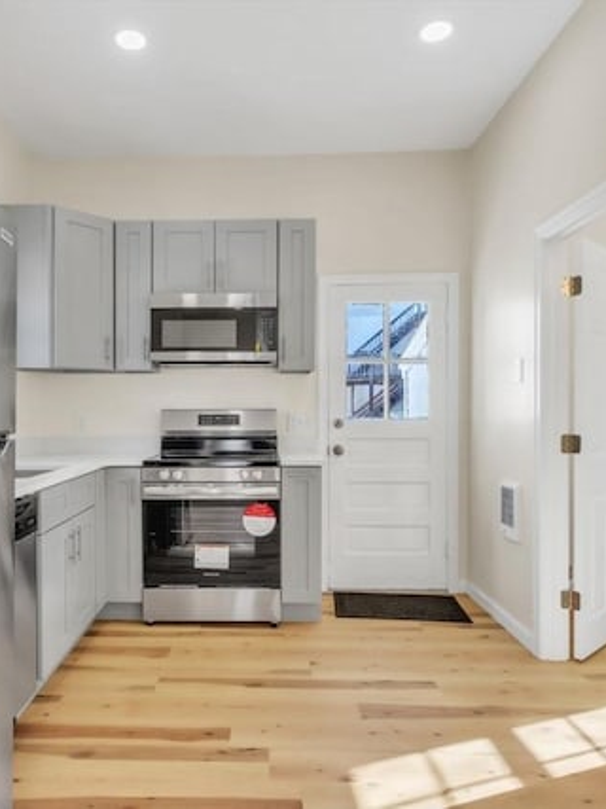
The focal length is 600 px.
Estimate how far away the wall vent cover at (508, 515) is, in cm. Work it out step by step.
Edge pixels: (508, 483), (509, 539)
Real span: about 30.2 cm
Span in the image = sqrt((509 - 508)^2 + (539 - 483)^2) = 56 px
Distance from the camera = focal length * real span / span in the image = 600 * 30.2 / 56 = 323.6 cm
